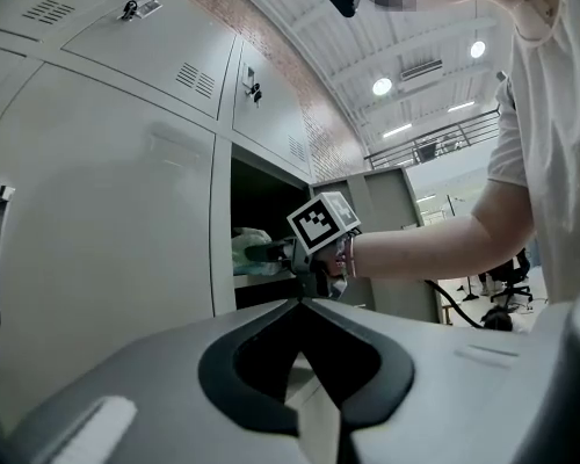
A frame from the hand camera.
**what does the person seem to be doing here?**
reaching into a locker with a gripper

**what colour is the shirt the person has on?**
the shirt is white.

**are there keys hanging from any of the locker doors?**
yes, there are

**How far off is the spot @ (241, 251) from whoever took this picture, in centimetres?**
The depth is 33.4cm.

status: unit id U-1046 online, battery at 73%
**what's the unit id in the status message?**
U-1046

